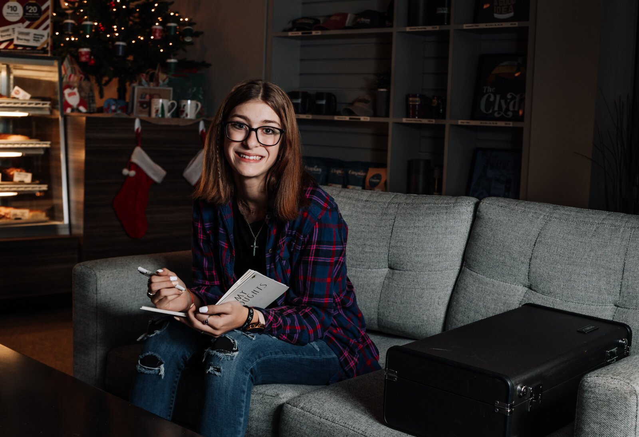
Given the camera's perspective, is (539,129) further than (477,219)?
Yes

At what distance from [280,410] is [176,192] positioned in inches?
115

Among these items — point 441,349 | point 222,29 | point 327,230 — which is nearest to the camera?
point 441,349

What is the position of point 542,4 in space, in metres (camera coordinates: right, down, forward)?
(1.07, -1.03, 3.31)

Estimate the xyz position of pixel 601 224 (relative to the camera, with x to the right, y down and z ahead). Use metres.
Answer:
(0.77, 0.02, 1.88)

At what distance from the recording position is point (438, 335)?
5.40 feet

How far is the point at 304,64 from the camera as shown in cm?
479

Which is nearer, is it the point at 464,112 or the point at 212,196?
the point at 212,196

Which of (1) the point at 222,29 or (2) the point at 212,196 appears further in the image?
(1) the point at 222,29

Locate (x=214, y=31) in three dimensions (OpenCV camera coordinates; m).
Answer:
(-0.74, -1.32, 4.86)

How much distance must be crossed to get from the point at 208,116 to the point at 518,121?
2.25 metres

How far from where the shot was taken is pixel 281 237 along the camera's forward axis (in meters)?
1.83

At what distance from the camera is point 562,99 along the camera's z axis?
10.9 ft

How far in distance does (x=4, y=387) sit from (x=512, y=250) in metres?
1.36

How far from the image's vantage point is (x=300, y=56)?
4.79 meters

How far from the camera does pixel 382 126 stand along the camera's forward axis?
4.41 meters

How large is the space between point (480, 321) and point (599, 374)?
46 cm

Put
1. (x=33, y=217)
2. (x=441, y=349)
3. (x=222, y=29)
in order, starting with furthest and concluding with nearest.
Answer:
(x=222, y=29)
(x=33, y=217)
(x=441, y=349)

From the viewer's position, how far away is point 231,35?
15.6ft

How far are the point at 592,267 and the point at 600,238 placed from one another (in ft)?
0.28

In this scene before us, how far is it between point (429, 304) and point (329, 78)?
9.25 ft

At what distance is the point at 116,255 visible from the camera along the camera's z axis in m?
4.16

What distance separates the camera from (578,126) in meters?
3.28
